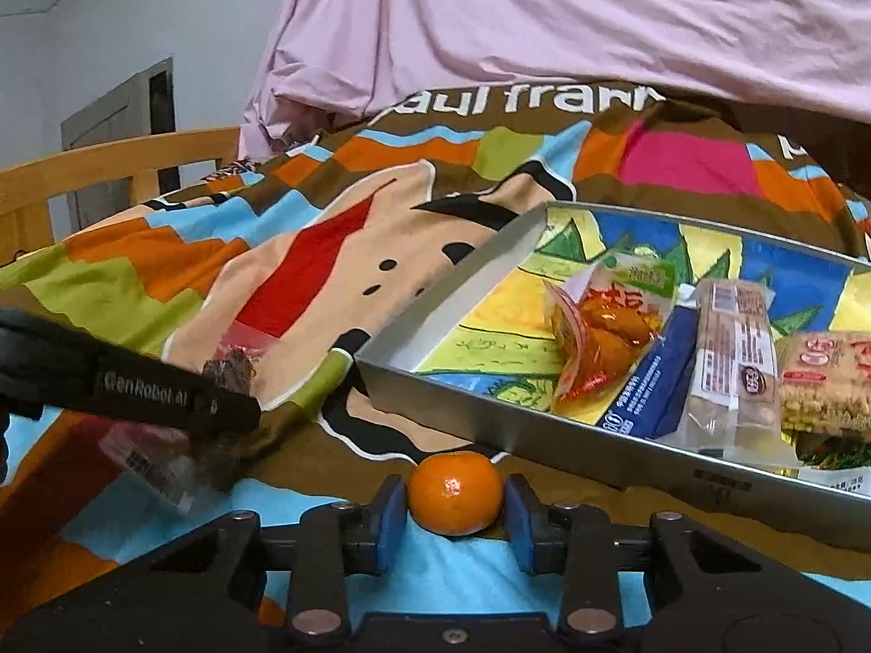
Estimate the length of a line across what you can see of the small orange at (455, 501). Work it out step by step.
Physical size ≈ 2.7 cm
Edge pixels: (455, 451), (455, 536)
Apparent size = 536 − 451 = 85 px
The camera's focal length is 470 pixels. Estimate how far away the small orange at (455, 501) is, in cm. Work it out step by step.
Distance from the camera = focal length × physical size / apparent size = 470 × 2.7 / 85 = 14.9 cm
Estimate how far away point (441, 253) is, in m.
0.344
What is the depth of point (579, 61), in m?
0.492
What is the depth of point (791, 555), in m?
0.127
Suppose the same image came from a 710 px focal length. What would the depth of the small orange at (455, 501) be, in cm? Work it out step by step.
Distance from the camera = focal length × physical size / apparent size = 710 × 2.7 / 85 = 22.6 cm
